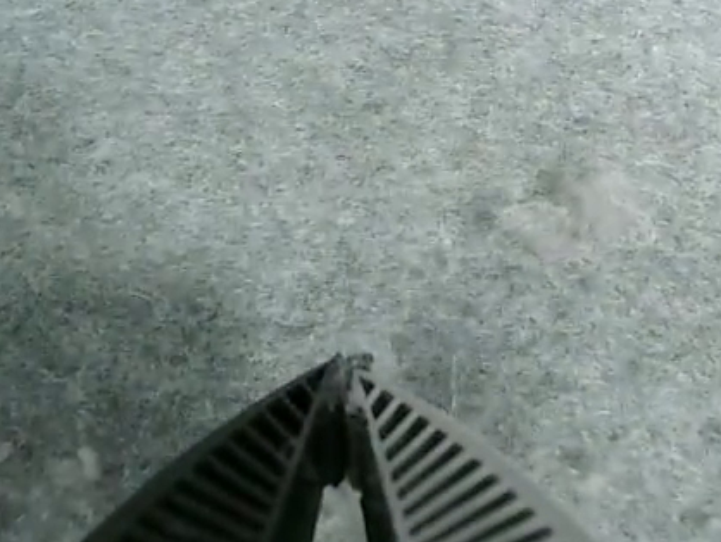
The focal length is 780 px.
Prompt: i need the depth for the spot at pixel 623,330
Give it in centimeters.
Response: 21.9

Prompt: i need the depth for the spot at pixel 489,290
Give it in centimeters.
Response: 22.0

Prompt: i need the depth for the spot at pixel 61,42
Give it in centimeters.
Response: 24.9

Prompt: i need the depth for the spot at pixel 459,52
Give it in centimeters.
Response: 27.0

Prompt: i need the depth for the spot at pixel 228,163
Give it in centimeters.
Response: 23.3

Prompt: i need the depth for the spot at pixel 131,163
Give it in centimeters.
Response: 22.8

